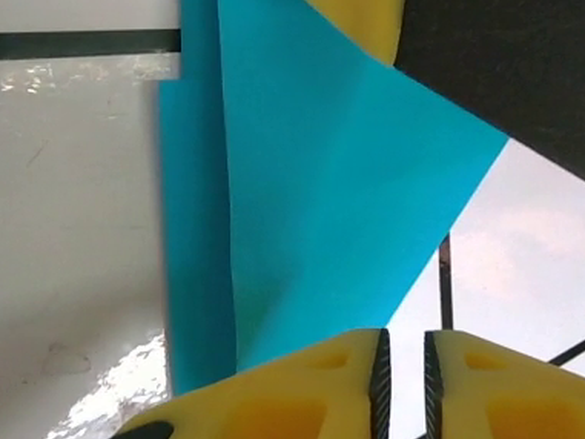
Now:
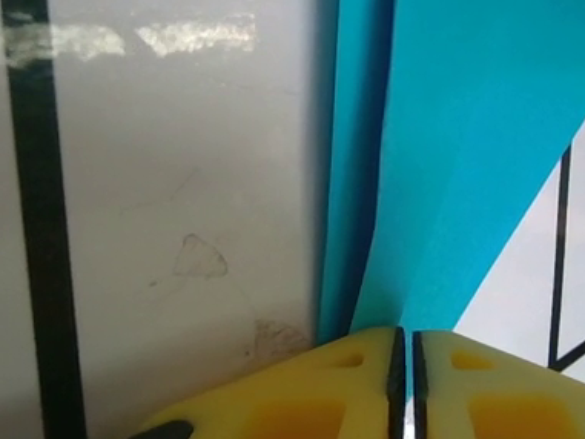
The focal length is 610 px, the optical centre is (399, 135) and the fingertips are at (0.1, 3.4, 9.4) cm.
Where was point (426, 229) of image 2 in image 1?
[283, 318]
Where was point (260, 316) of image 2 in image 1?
[123, 396]
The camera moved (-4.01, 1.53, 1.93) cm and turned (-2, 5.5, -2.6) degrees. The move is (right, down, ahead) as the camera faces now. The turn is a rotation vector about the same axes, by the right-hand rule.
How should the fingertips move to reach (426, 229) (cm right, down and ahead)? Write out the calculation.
In image 1: (283, 318)
Lens distortion: small
Without the rotation = (283, 318) rotated by (2, -5.5, 2.6) degrees = (215, 292)
Disparity in x = 215 − 426 = -211 px
Pixels from centre = 215 − 399 = -184 px
Depth = (focal length × move right − pixels from centre × move ahead) / disparity = (610 × (-4.01) − (-184) × 1.93) / (-211) = (-2446.1 − (-355.12)) / (-211) = -2090.98 / (-211) = 9.9 cm
Right of the camera = (x − centre x) × depth / focal length = (426 − 399) × 9.9 / 610 = 0.4 cm
Down from the camera = (y − centre y) × depth / focal length = (229 − 135) × 9.9 / 610 = 1.5 cm
From the fingertips = (right, down, depth) − fingertips = (0.4, 1.5, 9.9) − (0.1, 3.4, 9.4) = (0.3, -1.9, 0.5) cm
Would closing now pinch that exact spot? maybe
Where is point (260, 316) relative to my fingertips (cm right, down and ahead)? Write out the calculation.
In image 1: (123, 396)
Lens distortion: small
Without the rotation = (123, 396) rotated by (2, -5.5, 2.6) degrees = (42, 369)
Disparity in x = 42 − 260 = -218 px
Pixels from centre = 42 − 399 = -357 px
Depth = (focal length × move right − pixels from centre × move ahead) / disparity = (610 × (-4.01) − (-357) × 1.93) / (-218) = (-2446.1 − (-689.01)) / (-218) = -1757.09 / (-218) = 8.1 cm
Right of the camera = (x − centre x) × depth / focal length = (260 − 399) × 8.1 / 610 = -1.8 cm
Down from the camera = (y − centre y) × depth / focal length = (316 − 135) × 8.1 / 610 = 2.4 cm
From the fingertips = (right, down, depth) − fingertips = (-1.8, 2.4, 8.1) − (0.1, 3.4, 9.4) = (-1.9, -1.0, -1.3) cm
Would closing now pinch that exact spot? maybe
